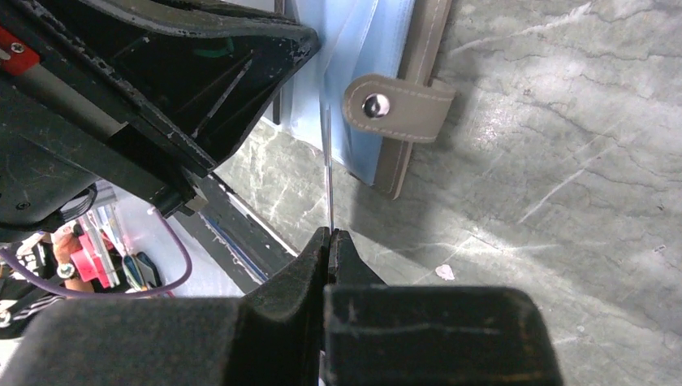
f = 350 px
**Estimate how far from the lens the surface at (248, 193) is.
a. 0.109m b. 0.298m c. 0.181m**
b. 0.298m

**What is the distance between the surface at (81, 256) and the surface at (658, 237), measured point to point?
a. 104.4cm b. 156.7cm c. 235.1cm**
b. 156.7cm

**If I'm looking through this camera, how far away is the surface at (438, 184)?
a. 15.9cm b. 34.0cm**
a. 15.9cm

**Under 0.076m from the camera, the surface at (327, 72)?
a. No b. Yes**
a. No

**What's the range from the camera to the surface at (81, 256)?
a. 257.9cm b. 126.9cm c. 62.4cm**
b. 126.9cm

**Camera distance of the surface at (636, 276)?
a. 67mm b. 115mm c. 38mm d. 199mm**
b. 115mm

